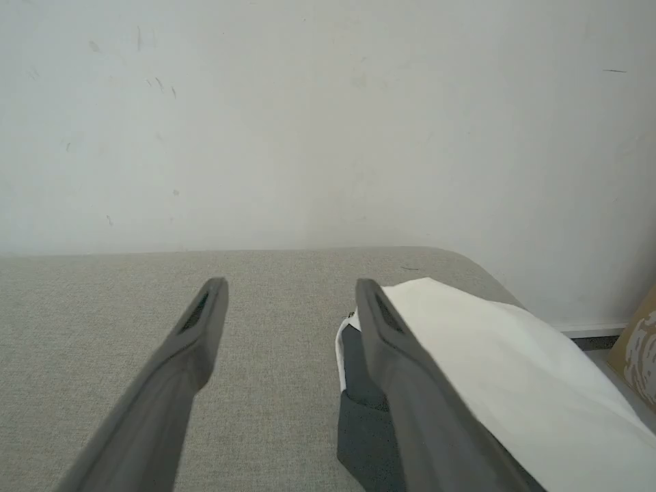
Going by depth from the camera, is point 385,307 the nearer one relative to the garment at 514,368? -> Yes
Roughly how far is point 103,91 from the garment at 514,368 in the actual scene? Measure in centimetres. Number only. -> 56.7
Work out how far point 377,471 is from the camera's viewpoint. Measure in centimetres. Number only. -> 19.0
Find the depth of point 480,180. Measure in centimetres. Number only. -> 56.6
Using depth, how far is point 377,471 from point 73,25? Measure in centimetres. Number only. -> 58.4
Camera-to-point 73,25 range? Measure in centimetres. Number only. -> 39.3
How far away from the viewer does point 443,123 sit? Measure in centimetres. Number only. -> 51.3
Find the depth of point 621,208. Measure in centimetres. Number only. -> 62.6
